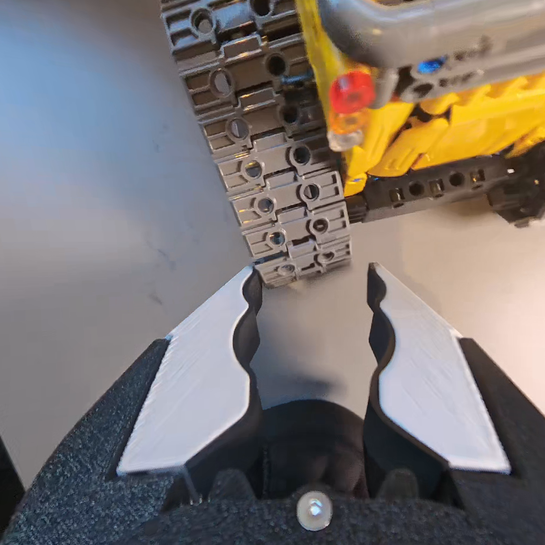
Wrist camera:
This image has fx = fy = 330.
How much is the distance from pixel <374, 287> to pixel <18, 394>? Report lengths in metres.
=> About 0.188 meters.
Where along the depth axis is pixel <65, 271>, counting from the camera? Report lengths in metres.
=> Looks like 0.185 meters.
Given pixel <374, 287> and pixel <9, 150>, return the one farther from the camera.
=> Pixel <9, 150> sits farther back.
